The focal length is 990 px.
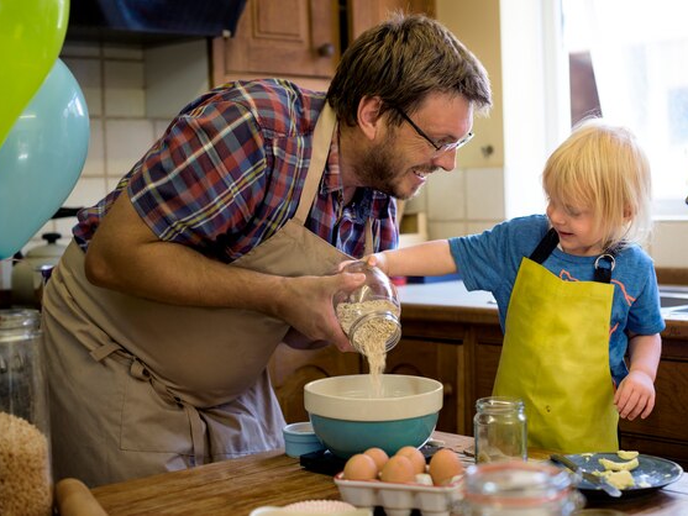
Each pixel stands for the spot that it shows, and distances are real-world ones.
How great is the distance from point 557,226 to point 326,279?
19.1 inches

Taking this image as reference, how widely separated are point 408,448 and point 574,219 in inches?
27.4

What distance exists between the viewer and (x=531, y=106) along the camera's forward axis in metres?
3.21

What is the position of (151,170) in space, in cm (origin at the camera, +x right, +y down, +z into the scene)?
(-29, -13, 147)

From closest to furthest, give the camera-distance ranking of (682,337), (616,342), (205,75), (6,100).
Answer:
(6,100)
(616,342)
(682,337)
(205,75)

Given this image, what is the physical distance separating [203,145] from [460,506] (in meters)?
0.69

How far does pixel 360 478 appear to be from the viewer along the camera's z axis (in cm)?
108

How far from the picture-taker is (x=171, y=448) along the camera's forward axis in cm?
159

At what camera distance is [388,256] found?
177 centimetres

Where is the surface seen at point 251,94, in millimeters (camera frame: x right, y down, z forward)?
(-143, -253, 1529)

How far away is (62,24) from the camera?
4.97 ft

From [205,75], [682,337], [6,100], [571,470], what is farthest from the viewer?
[205,75]

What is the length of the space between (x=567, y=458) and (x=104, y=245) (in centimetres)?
74

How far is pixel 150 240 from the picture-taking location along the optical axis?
1482mm

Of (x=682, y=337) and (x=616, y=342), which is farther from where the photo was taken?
(x=682, y=337)

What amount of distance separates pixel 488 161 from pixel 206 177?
71.7 inches

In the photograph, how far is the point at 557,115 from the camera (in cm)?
321

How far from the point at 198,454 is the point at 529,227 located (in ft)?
2.37

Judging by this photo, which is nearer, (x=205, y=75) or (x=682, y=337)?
(x=682, y=337)

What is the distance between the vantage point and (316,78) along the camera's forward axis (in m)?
2.96

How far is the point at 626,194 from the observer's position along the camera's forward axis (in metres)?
1.69

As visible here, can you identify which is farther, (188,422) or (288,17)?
(288,17)

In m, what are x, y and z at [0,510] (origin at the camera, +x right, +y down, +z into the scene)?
(-0.37, 0.27, 1.07)
